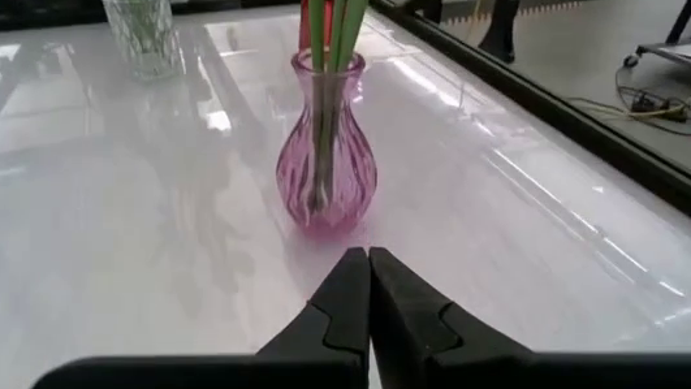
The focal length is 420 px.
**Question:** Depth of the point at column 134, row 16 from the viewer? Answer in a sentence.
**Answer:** From the viewpoint of this photo, the point at column 134, row 16 is 41.6cm away.

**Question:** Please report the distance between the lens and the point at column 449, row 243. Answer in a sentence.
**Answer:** From the viewpoint of this photo, the point at column 449, row 243 is 27.4cm away.

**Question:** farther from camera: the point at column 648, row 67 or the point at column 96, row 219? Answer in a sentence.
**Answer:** Ranking the point at column 648, row 67 and the point at column 96, row 219 by depth, the farther comes out as the point at column 648, row 67.

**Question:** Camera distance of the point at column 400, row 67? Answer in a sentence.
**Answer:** The distance from the camera to the point at column 400, row 67 comes out to 50.2cm.

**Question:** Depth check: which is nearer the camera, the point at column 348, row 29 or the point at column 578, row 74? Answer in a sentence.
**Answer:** Looking at the point at column 348, row 29 and the point at column 578, row 74, what sits nearer the lens is the point at column 348, row 29.

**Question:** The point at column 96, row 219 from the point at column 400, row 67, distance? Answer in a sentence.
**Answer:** Measured point to point, the point at column 96, row 219 and the point at column 400, row 67 are 36.5cm apart.

